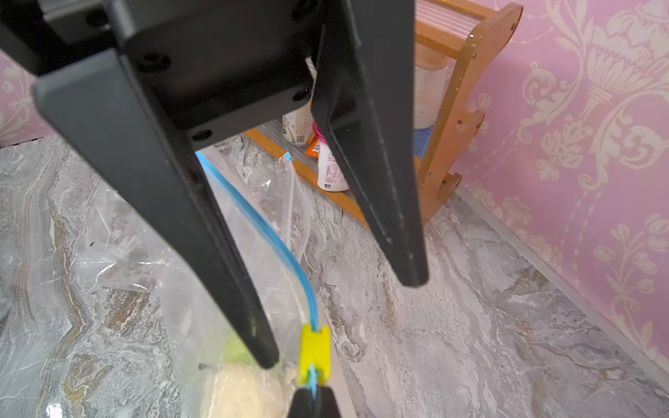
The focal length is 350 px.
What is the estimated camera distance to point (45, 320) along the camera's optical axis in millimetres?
411

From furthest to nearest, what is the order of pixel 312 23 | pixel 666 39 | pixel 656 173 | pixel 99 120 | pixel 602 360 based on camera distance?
pixel 602 360, pixel 656 173, pixel 666 39, pixel 312 23, pixel 99 120

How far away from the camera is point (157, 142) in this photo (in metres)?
0.074

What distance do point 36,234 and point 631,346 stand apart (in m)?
0.835

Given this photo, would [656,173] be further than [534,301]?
No

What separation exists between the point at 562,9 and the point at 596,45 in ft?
0.191

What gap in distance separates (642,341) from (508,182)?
0.843 ft

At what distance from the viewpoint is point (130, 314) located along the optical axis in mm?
429

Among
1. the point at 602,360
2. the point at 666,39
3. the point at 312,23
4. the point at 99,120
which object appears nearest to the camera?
the point at 99,120

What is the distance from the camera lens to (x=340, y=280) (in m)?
0.497

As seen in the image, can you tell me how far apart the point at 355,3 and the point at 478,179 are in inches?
23.58

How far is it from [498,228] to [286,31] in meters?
0.572

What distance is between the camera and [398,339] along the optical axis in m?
0.453

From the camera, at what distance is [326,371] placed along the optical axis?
9.7cm

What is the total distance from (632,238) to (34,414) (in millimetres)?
718

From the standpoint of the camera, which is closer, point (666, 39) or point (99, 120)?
point (99, 120)

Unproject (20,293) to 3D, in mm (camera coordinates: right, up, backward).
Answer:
(-413, -103, -427)

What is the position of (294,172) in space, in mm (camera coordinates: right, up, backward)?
(-71, 58, -593)

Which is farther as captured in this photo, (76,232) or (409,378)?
(76,232)

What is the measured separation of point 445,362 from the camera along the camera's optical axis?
0.441m

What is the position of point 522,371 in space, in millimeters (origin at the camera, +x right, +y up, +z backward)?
(228, -186, -447)

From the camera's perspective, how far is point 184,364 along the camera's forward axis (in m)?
0.398

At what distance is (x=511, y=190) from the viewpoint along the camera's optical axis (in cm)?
58.0
